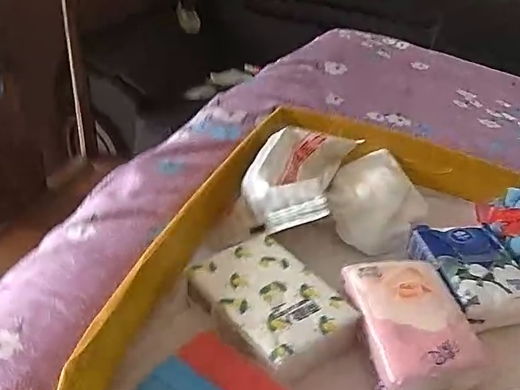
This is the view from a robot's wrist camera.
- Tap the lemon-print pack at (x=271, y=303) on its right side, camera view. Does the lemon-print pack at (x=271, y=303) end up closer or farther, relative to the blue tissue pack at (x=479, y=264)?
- Farther.
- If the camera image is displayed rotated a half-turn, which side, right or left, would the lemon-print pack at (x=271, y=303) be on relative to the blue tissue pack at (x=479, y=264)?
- Right.
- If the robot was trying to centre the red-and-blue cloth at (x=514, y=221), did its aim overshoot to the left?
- Yes.
